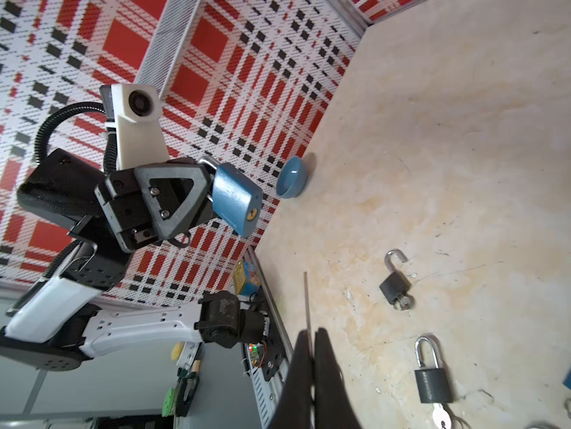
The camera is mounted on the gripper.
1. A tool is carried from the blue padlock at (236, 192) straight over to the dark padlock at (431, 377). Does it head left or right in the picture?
right
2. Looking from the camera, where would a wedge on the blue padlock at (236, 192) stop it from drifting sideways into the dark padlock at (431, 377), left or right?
right
